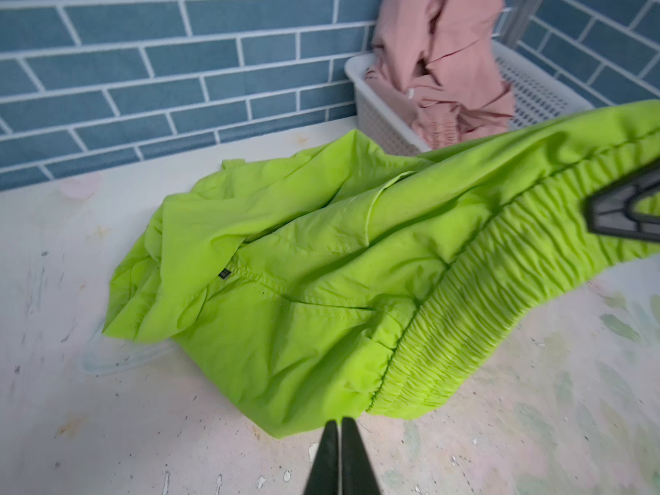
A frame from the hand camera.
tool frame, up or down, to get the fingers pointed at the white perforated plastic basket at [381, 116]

To aim directly at the white perforated plastic basket at [381, 116], the end effector must shift, in its own frame, up.

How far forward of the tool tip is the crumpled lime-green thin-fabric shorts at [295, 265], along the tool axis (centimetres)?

14.0cm ahead.

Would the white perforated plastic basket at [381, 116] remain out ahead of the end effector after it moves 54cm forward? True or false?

false

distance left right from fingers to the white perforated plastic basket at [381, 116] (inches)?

About 2.7in right, I think.

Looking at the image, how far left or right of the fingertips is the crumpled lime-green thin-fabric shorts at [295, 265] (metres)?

0.032m left to line up with the crumpled lime-green thin-fabric shorts at [295, 265].

